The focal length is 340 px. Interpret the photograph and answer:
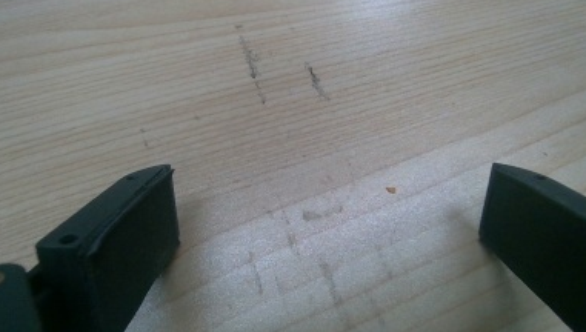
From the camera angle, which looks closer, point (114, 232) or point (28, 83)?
point (114, 232)

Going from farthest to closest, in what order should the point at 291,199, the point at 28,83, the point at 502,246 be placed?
the point at 28,83 → the point at 291,199 → the point at 502,246

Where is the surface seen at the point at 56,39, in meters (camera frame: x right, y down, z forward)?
(-0.097, -0.052, 0.135)

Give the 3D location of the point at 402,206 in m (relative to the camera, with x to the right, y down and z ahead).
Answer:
(0.034, 0.013, 0.103)

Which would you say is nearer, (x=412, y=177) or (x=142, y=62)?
(x=412, y=177)

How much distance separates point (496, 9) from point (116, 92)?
0.522 ft

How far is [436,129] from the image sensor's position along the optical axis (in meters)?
0.12

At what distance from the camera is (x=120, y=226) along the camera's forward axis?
63 mm

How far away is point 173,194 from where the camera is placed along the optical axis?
83 mm

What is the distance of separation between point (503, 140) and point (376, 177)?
0.05 metres

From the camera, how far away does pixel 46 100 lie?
0.12 meters

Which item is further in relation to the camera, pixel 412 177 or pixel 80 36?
pixel 80 36

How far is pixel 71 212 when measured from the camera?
0.337 ft

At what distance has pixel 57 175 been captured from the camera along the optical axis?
0.357 ft

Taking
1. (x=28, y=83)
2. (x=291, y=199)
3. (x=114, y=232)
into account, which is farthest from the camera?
(x=28, y=83)

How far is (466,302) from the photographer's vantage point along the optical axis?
0.298 feet

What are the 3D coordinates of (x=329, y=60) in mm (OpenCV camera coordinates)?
(14, -41, 129)

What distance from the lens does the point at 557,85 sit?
4.84 inches

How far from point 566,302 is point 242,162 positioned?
0.292ft

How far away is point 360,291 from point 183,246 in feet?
0.17

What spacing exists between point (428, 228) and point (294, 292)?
44 millimetres

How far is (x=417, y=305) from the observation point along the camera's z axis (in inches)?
3.56

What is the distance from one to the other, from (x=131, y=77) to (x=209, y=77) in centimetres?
3.0
